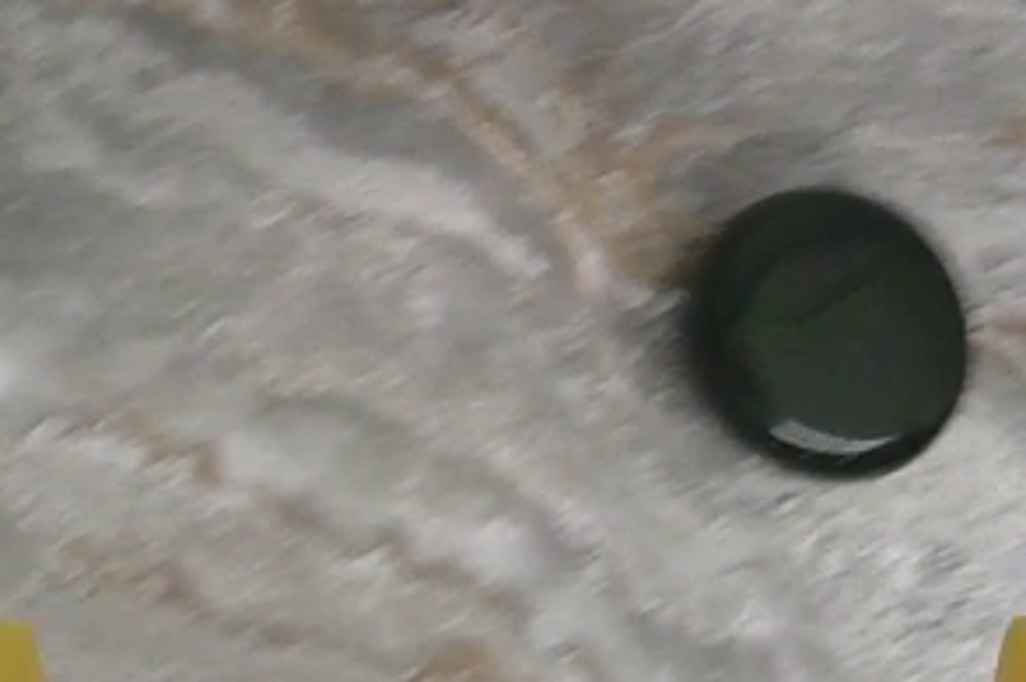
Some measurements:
> Any idea how wide the black round case is?
Approx. 1.9 inches.
